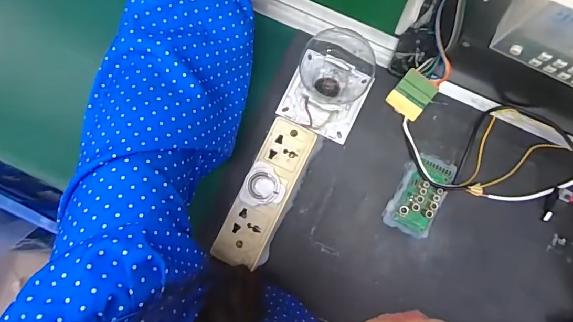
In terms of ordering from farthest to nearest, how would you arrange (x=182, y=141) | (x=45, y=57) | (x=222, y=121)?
(x=45, y=57), (x=222, y=121), (x=182, y=141)

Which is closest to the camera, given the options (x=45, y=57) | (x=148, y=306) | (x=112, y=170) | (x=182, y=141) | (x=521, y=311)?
(x=148, y=306)

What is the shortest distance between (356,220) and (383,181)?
55 mm

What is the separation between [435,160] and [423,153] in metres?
0.015

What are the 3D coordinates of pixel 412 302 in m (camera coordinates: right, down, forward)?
(0.143, 0.161, 0.439)

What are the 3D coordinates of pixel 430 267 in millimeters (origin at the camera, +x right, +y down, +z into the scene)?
(164, 122, 442)

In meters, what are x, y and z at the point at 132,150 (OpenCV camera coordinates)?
(-0.113, -0.007, 0.283)

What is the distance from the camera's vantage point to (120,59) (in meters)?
0.321

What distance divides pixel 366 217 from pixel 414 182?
6.8 cm

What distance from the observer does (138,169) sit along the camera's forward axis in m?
0.279

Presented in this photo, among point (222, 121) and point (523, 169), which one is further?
point (523, 169)

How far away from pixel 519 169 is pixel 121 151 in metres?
0.410

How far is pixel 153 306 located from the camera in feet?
0.786

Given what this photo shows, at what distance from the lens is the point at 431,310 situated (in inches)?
17.35

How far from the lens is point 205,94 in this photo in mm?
331

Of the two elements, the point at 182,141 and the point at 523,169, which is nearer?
the point at 182,141

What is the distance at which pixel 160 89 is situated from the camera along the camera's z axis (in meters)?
0.311

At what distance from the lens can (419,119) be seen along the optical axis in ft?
1.474

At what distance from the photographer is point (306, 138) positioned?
42.9 centimetres

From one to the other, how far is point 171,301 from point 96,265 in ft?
0.175

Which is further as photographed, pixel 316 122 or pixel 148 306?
pixel 316 122

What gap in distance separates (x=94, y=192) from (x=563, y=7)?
0.348 meters

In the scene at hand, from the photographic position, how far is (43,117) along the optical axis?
0.639 m
